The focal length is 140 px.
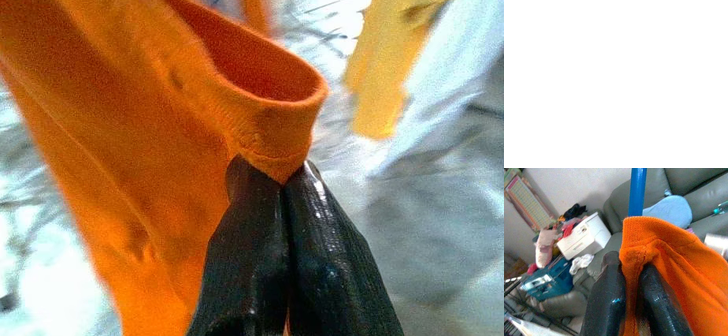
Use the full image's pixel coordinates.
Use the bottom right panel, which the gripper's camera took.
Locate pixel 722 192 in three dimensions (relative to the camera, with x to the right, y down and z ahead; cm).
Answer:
(74.6, -41.6, 97.9)

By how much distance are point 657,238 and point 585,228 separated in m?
1.099

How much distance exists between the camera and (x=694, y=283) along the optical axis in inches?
3.57

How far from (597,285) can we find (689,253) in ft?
0.206

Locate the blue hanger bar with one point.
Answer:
(637, 189)

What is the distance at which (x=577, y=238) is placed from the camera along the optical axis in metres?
1.173

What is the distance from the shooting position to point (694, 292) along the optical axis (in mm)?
90

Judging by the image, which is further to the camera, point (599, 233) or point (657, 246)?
point (599, 233)

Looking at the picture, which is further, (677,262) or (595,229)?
(595,229)

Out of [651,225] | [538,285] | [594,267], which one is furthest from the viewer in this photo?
[538,285]

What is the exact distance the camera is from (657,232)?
0.261 feet

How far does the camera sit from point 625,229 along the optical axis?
2.78 inches

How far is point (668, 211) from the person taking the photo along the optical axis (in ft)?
3.514

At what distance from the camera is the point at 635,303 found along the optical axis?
0.242 feet

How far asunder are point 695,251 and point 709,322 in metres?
0.044

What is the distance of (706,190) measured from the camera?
1.023m

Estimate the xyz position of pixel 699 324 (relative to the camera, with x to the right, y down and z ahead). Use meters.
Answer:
(0.053, 0.046, 0.088)

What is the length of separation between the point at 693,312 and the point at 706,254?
0.038 m
